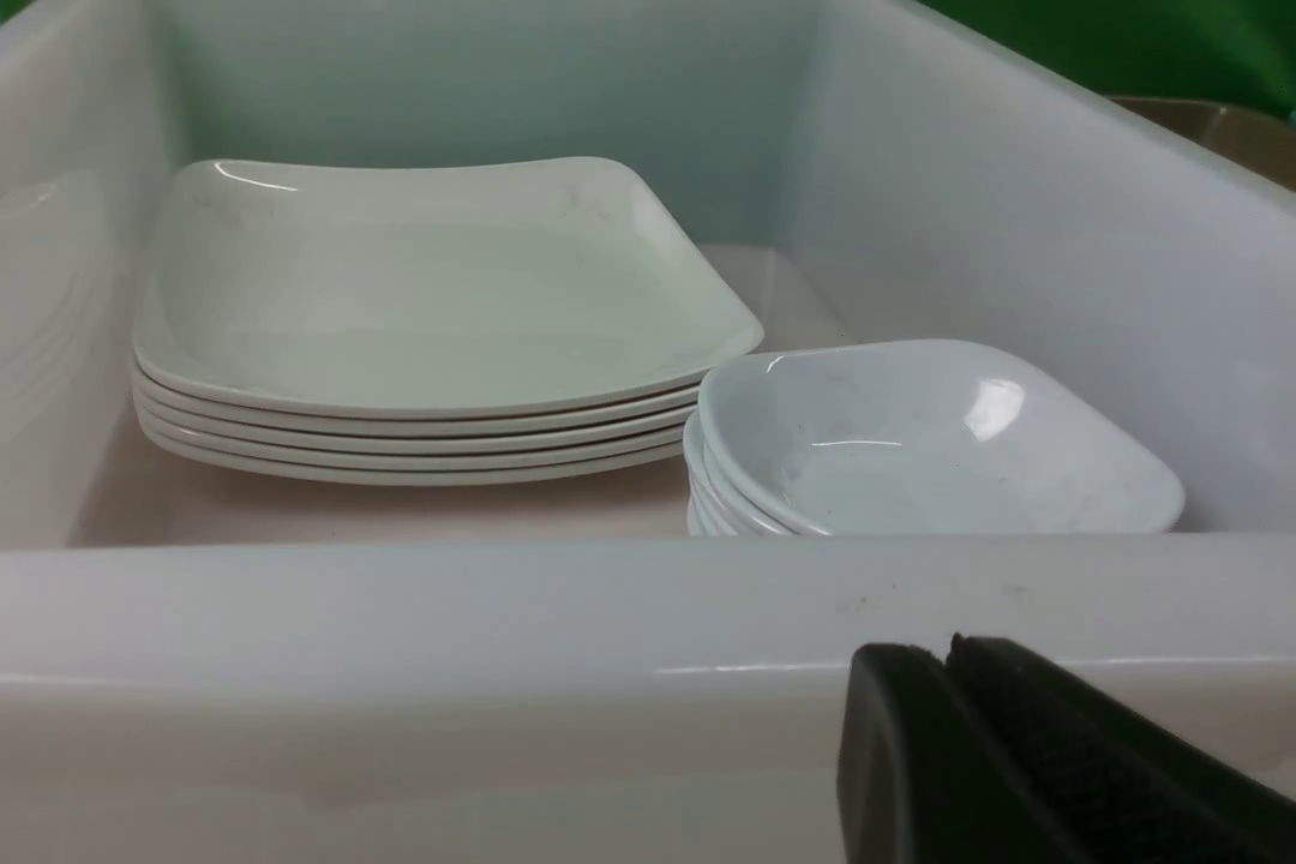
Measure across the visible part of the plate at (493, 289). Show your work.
True size ≈ 22.2 cm
Opposite edges: (142, 292), (727, 286)
Size in pixels = √((727 − 142)² + (292 − 286)²) = 585 px
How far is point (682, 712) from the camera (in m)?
0.121
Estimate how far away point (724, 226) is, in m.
0.593
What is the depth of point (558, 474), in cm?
35.1
